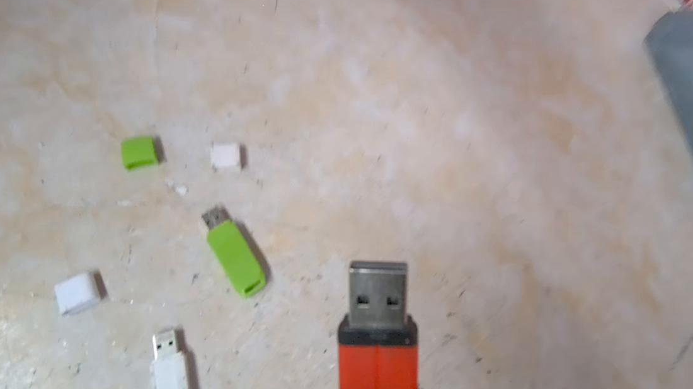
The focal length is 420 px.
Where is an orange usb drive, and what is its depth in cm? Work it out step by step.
Location: (377, 332)
Edge pixels: (340, 382), (417, 380)
Size in pixels = √((417 - 340)² + (382 - 380)²) = 77 px
Actual size ≈ 1.6 cm
Distance from the camera = focal length · actual size / size in pixels = 420 · 1.6 / 77 = 8.7 cm
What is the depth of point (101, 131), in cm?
27.3
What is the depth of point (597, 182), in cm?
32.8
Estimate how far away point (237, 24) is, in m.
0.317
